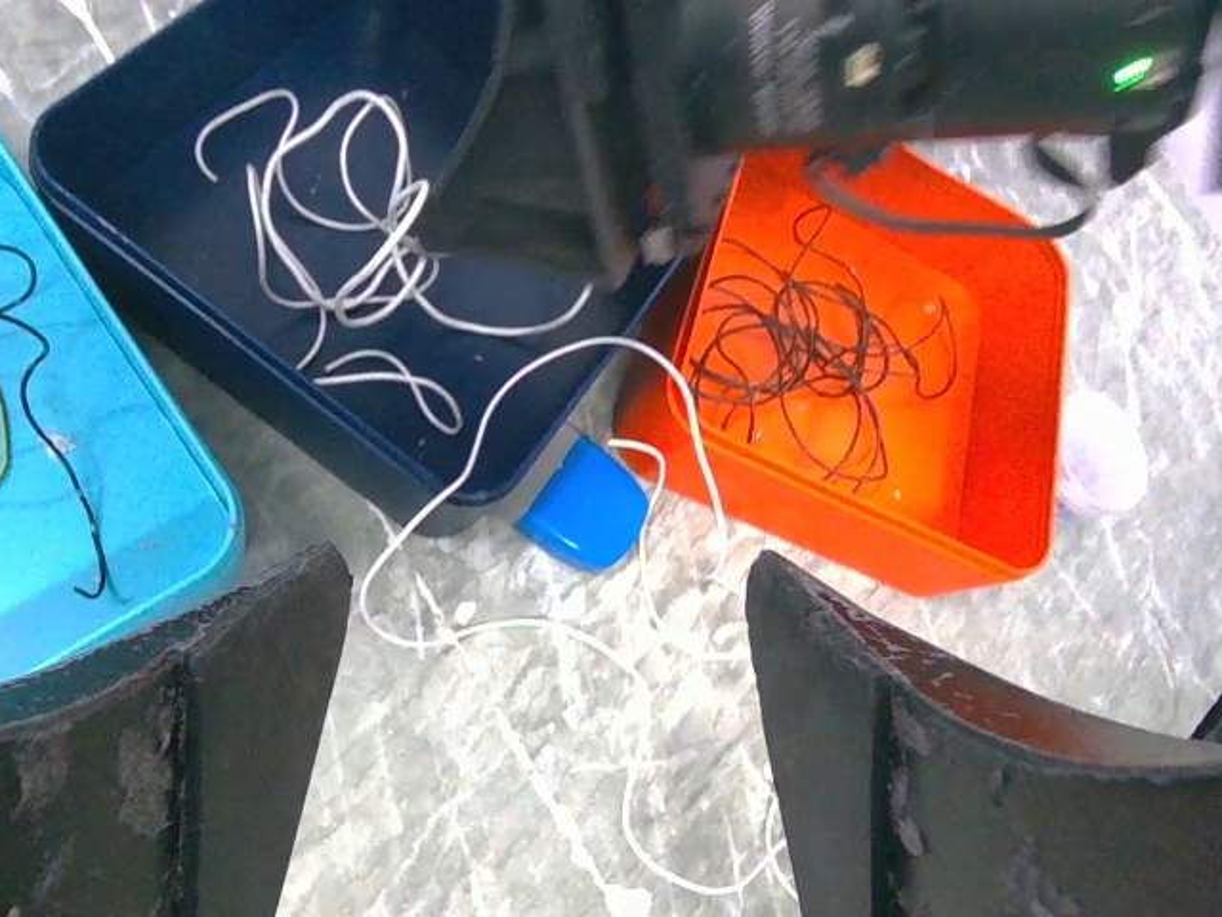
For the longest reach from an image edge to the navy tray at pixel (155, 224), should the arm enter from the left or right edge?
right
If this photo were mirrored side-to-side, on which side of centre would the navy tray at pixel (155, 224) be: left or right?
right
